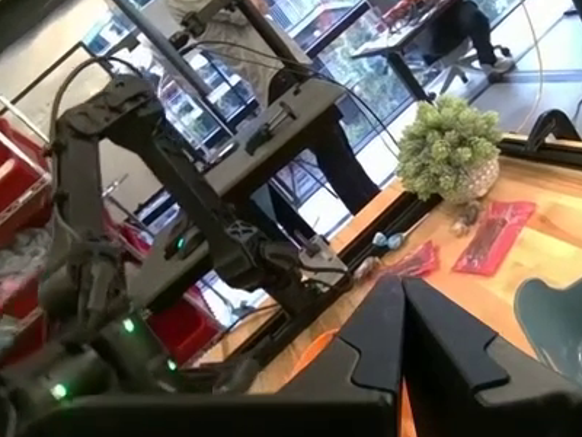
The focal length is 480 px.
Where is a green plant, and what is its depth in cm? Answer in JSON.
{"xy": [454, 134], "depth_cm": 58.7}
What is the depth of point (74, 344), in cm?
42.3
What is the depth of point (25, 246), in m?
2.03
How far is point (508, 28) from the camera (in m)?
3.40
